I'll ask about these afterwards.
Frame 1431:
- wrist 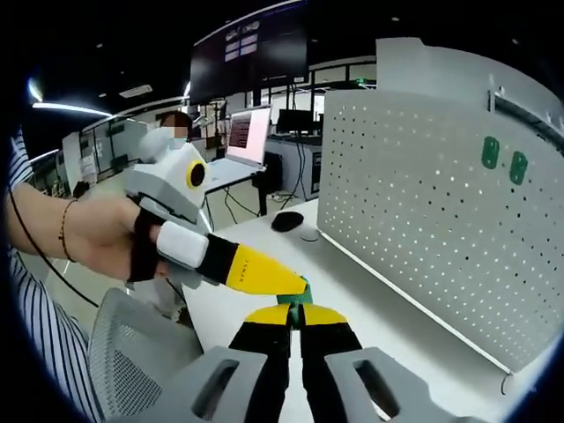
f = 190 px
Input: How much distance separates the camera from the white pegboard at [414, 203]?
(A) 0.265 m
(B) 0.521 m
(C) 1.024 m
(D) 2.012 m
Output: A
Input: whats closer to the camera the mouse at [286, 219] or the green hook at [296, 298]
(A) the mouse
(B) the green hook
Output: B
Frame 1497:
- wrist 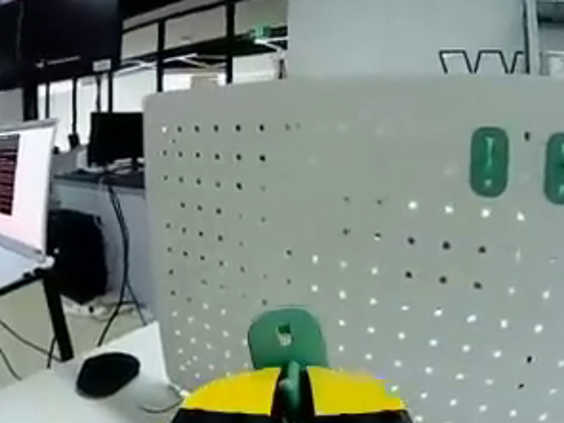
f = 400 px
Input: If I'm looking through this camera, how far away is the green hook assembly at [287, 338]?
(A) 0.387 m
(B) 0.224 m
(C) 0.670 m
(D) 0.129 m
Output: D
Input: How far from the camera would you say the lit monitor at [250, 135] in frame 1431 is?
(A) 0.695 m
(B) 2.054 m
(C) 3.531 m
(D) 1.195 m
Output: A
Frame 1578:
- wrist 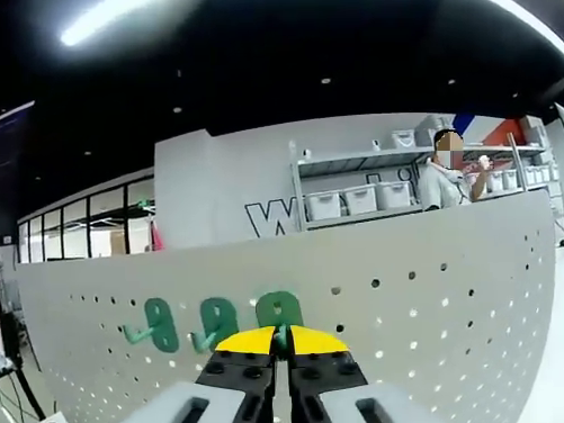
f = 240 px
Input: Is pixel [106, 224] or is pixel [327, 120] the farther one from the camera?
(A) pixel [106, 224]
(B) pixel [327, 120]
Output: A
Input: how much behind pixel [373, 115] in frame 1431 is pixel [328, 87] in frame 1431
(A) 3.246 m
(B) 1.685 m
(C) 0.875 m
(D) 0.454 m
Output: A
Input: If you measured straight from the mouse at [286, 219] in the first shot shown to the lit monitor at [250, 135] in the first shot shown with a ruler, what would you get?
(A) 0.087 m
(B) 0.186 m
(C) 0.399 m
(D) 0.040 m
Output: C
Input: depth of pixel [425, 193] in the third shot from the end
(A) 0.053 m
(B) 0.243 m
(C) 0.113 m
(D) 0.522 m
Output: B
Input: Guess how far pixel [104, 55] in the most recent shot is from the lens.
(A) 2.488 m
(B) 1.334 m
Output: B
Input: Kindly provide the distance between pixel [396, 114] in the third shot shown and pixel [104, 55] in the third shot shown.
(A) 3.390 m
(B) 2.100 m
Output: A
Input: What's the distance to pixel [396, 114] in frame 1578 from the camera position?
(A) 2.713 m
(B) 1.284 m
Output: A
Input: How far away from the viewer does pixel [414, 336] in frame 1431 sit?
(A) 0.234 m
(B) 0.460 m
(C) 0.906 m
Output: A
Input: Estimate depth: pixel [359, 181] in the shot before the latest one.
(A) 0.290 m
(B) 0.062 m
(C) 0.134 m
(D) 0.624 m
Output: A
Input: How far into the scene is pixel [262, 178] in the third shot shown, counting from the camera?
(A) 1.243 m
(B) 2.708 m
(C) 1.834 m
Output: B
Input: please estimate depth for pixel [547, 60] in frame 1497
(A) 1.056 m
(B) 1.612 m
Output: B
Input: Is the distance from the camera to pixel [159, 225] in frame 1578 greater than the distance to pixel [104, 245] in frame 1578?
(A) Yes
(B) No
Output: B
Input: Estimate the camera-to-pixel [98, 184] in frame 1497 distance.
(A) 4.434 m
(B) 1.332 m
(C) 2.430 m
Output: C
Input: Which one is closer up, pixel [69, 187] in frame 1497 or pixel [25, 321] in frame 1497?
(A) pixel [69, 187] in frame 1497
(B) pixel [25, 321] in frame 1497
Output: B
